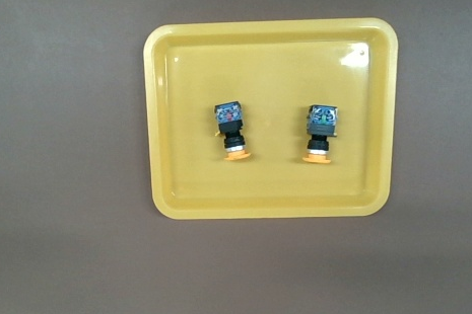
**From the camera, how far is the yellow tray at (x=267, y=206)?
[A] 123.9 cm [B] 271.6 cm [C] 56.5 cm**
C

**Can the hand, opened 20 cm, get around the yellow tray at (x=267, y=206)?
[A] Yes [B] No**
B

